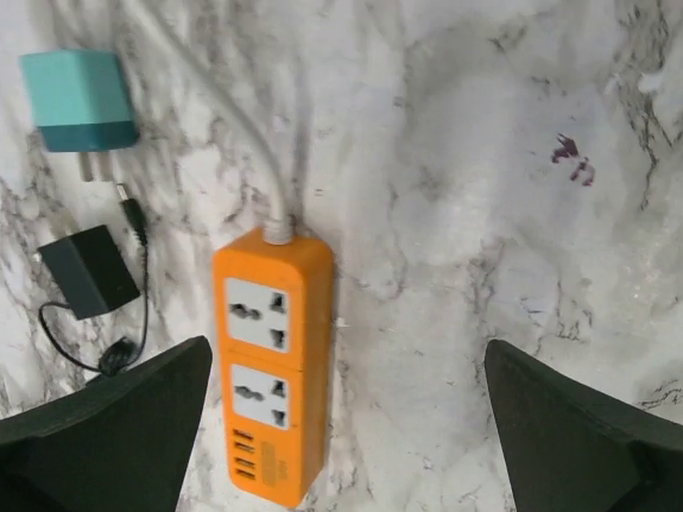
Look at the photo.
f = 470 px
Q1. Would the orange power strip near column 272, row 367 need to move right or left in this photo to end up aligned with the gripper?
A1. Right

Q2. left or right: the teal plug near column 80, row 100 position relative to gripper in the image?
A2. Left

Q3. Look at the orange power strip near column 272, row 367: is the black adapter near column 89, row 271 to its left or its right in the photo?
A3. Left

